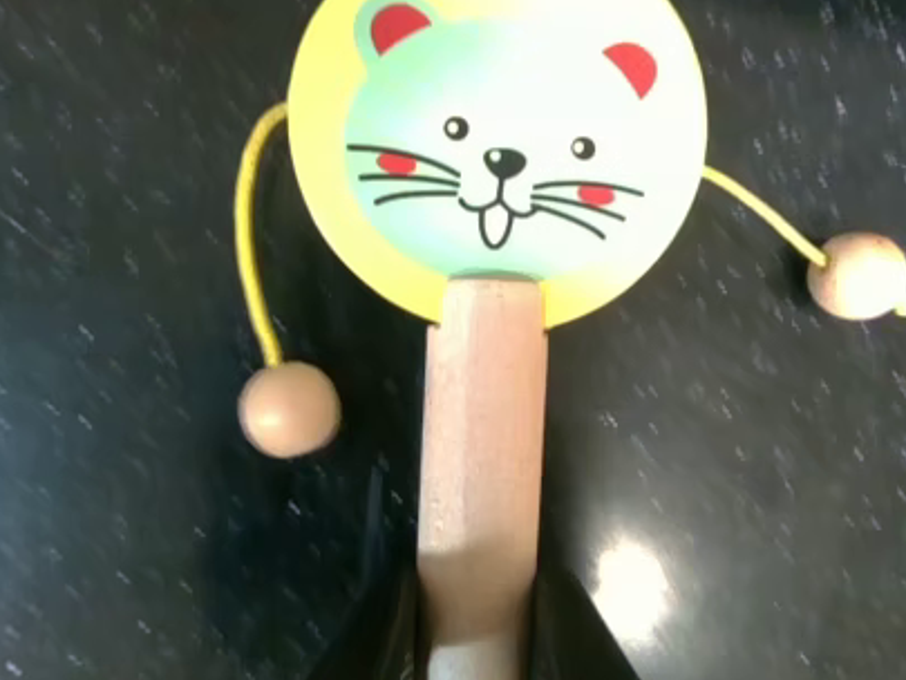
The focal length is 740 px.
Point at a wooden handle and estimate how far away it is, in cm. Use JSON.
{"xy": [484, 455], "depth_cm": 8.2}
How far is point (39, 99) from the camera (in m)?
0.091
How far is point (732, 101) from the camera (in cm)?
10.0
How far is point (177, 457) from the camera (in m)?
0.095
